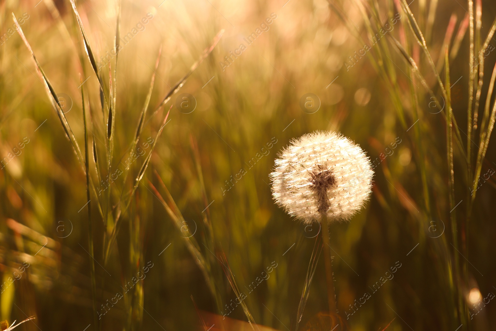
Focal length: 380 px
the dandelion seed vs the grass blade near x=52, y=95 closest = grass blade
the dandelion seed_width (centimeters) = 4
the dandelion stem near x=328, y=264 camera depth (centimeters) = 16
